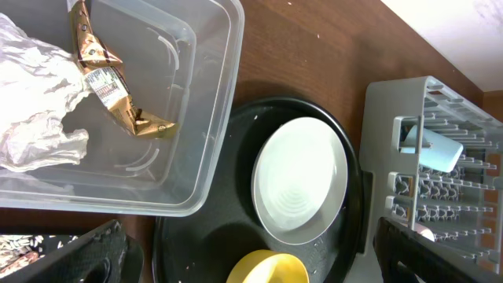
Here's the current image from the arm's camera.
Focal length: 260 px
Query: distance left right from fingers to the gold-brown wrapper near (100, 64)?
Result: Left by 12.9 cm
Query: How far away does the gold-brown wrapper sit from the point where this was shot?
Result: 21.6 cm
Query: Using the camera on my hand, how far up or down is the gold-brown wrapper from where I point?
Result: Up by 3.7 cm
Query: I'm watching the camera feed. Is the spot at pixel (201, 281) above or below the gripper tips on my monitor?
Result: Below
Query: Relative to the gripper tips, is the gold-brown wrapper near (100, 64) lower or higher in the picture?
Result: Higher
